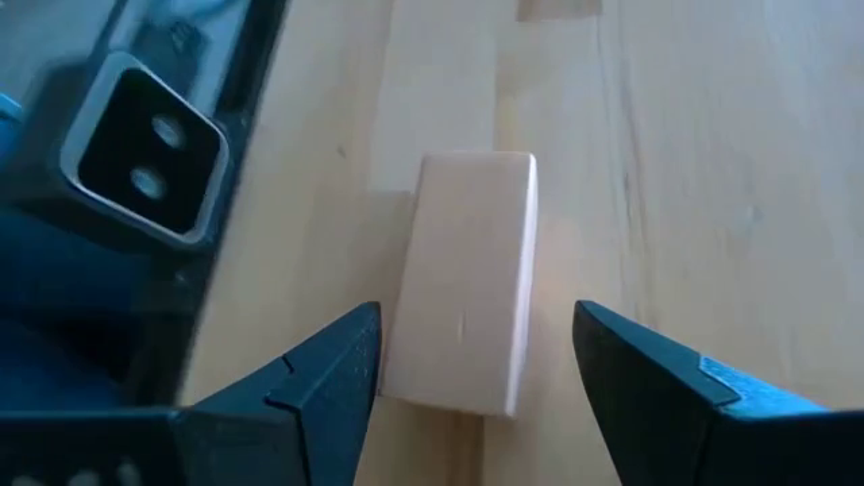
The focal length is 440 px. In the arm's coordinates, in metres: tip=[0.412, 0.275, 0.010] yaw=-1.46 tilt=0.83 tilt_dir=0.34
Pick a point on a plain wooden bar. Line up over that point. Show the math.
Plain wooden bar: pixel (465, 276)
Where the gripper would land: (483, 318)
Offset right in the picture ≈ -0.001 m
Offset up in the picture ≈ 0.006 m
Picture right, in the arm's axes = (cos(yaw), sin(yaw)) = (cos(-1.46), sin(-1.46)) = (0.111, -0.994)
Picture up, in the arm's axes = (-sin(yaw), cos(yaw)) = (0.994, 0.111)
Move = offset right * picture right + offset up * picture up = -0.001 * (0.111, -0.994) + 0.006 * (0.994, 0.111) = (0.006, 0.002) m
New position = tip + move = (0.412, 0.275) + (0.006, 0.002) = (0.418, 0.277) m
Length of the move = sqrt(0.006^2 + 0.002^2) = 0.006 m
Already lined up (within 0.02 m)? 0.006 < 0.02, so yes
